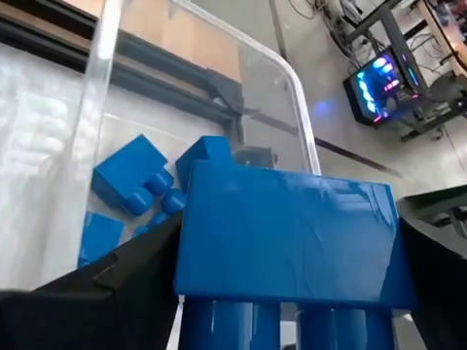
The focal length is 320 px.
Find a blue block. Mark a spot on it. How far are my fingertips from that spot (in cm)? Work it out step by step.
Where the fingertips would meet: pixel (282, 229), depth ≈ 10.9 cm
Blue block: pixel (293, 239), depth ≈ 8.4 cm
Ahead = object depth - fingertip depth = 8.4 - 10.9 = -2.5 cm
Right of the fingertips ≈ 0.1 cm
Down from the fingertips ≈ -0.1 cm
Distance = √(ahead² + right² + down²) = √((-2.5)² + 0.1² + (-0.1)²) = 2.5 cm
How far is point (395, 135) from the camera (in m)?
3.22
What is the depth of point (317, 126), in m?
2.33
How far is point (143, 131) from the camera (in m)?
0.36
